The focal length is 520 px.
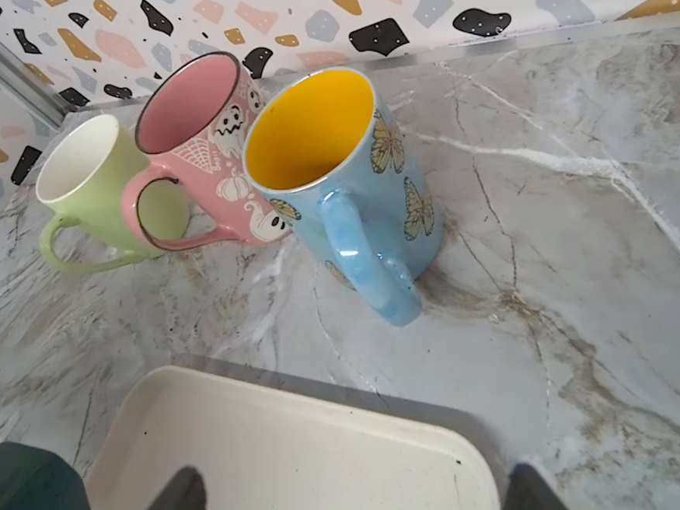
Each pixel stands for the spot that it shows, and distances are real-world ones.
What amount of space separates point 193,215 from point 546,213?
309 millimetres

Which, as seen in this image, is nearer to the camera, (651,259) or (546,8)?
(651,259)

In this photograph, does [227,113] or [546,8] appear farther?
[546,8]

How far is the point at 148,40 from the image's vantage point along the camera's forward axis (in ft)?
1.95

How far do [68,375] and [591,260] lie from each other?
1.349 feet

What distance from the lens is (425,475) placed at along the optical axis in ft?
0.92

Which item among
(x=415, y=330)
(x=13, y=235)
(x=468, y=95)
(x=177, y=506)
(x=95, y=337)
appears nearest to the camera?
(x=177, y=506)

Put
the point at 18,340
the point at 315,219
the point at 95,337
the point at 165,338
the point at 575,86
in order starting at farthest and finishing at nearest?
the point at 18,340 > the point at 95,337 > the point at 165,338 > the point at 575,86 > the point at 315,219

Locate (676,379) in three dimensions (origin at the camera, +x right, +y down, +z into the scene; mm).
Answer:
(159, 53, 249)

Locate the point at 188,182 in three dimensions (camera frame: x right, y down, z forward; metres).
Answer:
(-0.101, -0.047, 0.351)

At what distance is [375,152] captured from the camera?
26.4cm

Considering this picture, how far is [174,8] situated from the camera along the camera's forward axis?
0.54 meters

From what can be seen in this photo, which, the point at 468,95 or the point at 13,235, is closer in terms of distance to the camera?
the point at 468,95

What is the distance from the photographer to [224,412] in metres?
0.36

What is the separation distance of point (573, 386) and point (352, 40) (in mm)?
363

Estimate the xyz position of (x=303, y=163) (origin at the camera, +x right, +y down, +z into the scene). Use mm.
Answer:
(-22, -54, 322)

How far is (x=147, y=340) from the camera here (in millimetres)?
432

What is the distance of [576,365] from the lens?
273 millimetres

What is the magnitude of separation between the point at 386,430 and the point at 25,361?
36.6cm

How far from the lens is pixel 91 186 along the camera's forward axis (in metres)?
0.39

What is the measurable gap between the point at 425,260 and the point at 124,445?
241 mm

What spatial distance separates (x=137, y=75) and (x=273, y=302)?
0.42m

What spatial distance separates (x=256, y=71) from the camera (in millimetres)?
582
